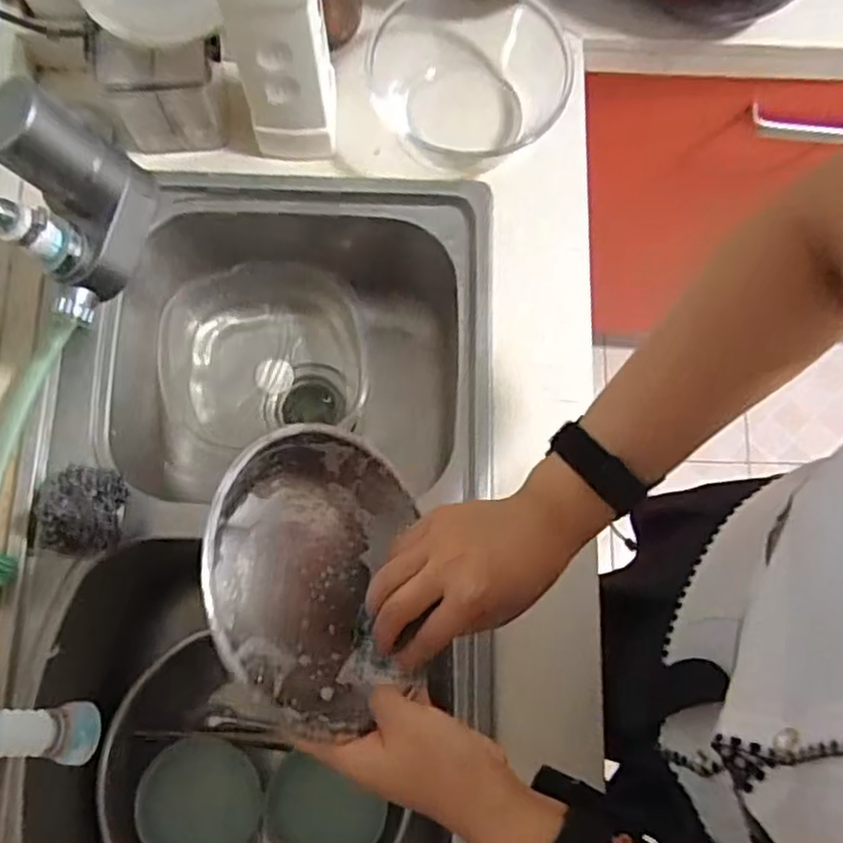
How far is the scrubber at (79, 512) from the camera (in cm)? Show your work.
Edge pixels: (30, 511), (127, 511)
Real size ≈ 8.4 cm
Size in the image = 127 - 30 = 97 px
Focal length ≈ 710 px
Distance from the camera = focal length · real size / size in the image = 710 · 8.4 / 97 = 61.5 cm
